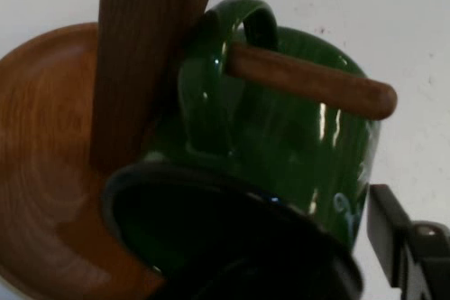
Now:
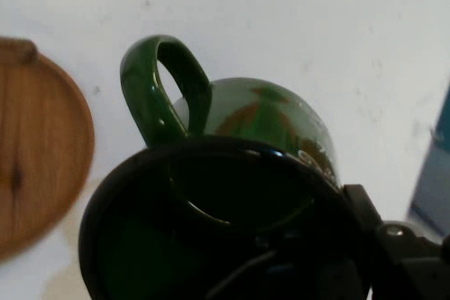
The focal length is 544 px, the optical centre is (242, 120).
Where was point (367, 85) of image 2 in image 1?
out of view
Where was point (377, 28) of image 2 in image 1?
out of view
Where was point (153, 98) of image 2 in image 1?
moved
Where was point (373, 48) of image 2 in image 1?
out of view
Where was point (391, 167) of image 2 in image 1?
out of view
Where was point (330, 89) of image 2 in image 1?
out of view
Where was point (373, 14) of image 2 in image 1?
out of view
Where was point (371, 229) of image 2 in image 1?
on the gripper
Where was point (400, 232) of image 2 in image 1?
on the gripper
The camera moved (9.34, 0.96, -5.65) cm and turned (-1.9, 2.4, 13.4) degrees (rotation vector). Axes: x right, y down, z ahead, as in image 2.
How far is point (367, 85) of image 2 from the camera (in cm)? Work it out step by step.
Same point in image 1: out of view, so can't triangulate
Depth by eye ≈ 41.9 cm
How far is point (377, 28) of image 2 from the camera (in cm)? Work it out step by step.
Same point in image 1: out of view, so can't triangulate
Depth by eye ≈ 44.6 cm
